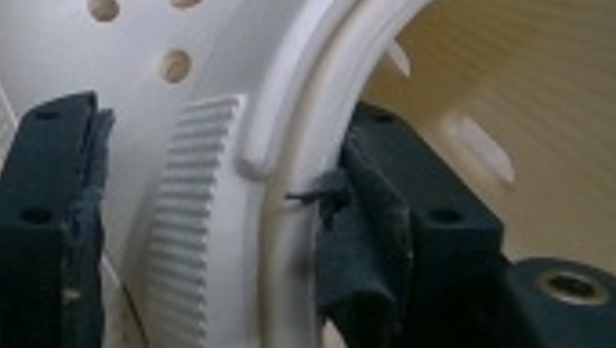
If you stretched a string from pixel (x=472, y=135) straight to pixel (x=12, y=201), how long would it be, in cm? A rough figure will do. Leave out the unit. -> 12
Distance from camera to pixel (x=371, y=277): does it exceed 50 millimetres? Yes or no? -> yes
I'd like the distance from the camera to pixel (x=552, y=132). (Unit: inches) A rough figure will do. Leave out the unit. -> 6
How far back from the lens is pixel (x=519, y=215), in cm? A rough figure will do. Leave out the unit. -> 17
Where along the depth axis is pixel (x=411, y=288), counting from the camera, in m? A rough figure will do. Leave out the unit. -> 0.08
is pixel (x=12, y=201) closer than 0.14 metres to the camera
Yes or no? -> yes
